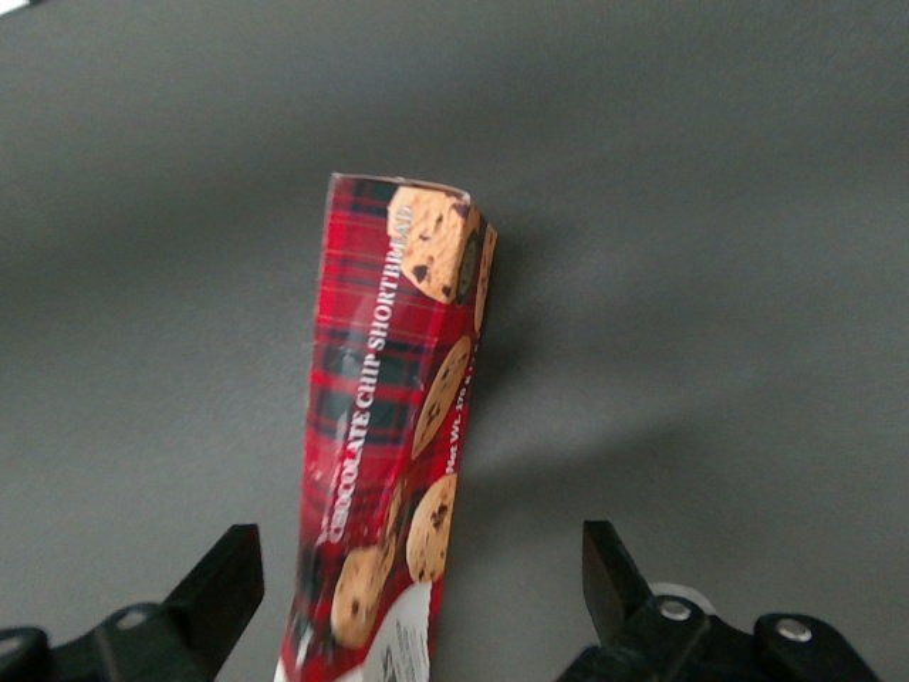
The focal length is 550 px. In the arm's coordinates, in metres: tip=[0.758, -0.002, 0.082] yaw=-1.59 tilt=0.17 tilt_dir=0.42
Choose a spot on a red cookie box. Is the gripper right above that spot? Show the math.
Red cookie box: at (391, 442)
Where the gripper would land: (436, 479)
Error right in the image: about -0.006 m
Error up in the image: about 0.025 m
Image right, in the arm's axes = (cos(yaw), sin(yaw)) = (cos(-1.59), sin(-1.59)) = (-0.019, -1.000)
Image up, in the arm's axes = (-sin(yaw), cos(yaw)) = (1.000, -0.019)
Move = error right * image right + error up * image up = -0.006 * (-0.019, -1.000) + 0.025 * (1.000, -0.019) = (0.025, 0.006) m
New position = tip + move = (0.758, -0.002) + (0.025, 0.006) = (0.783, 0.004) m
Length of the move = sqrt(0.025^2 + 0.006^2) = 0.026 m
Lined up (within 0.02 m)? 0.026 >= 0.02, so no
